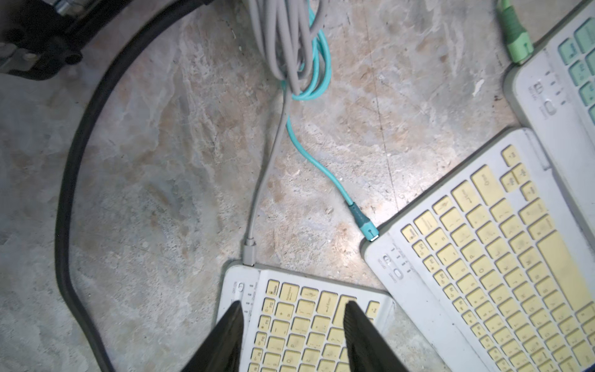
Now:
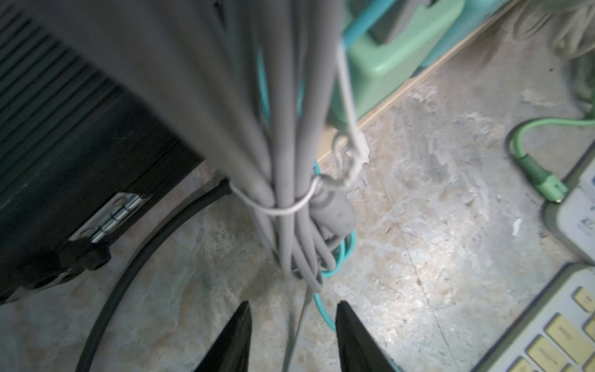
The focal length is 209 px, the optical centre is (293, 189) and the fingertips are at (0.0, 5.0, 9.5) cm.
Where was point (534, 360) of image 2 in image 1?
[455, 198]
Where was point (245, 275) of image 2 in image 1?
[223, 104]
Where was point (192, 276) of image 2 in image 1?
[170, 99]
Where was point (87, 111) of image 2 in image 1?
out of view
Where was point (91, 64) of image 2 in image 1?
out of view
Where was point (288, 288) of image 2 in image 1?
[262, 122]
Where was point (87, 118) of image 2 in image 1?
out of view
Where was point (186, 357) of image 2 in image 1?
[167, 175]
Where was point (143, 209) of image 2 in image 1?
[112, 8]
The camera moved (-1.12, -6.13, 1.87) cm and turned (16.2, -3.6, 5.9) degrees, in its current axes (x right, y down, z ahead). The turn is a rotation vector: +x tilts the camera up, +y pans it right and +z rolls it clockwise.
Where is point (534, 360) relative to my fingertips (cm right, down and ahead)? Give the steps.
Same point in image 1: (455, 198)
Lens distortion: small, but non-square pixels can throw off triangulation
Estimated depth ≈ 12.9 cm
Right of the camera ≈ 15.0 cm
Down from the camera ≈ 9.9 cm
From the fingertips = (right, down, depth) - fingertips = (15.0, 9.9, 12.9) - (0.0, 5.0, 9.5) = (15.0, 4.9, 3.4) cm
Is that point where the fingertips would close? no
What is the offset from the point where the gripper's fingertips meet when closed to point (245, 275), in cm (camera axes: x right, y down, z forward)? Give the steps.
Same point in image 1: (223, 104)
Lens distortion: small, but non-square pixels can throw off triangulation
Estimated depth ≈ 13.9 cm
Right of the camera ≈ -3.2 cm
Down from the camera ≈ 5.3 cm
From the fingertips = (right, down, depth) - fingertips = (-3.2, 5.3, 13.9) - (0.0, 5.0, 9.5) = (-3.2, 0.3, 4.4) cm
Is that point where the fingertips would close? no
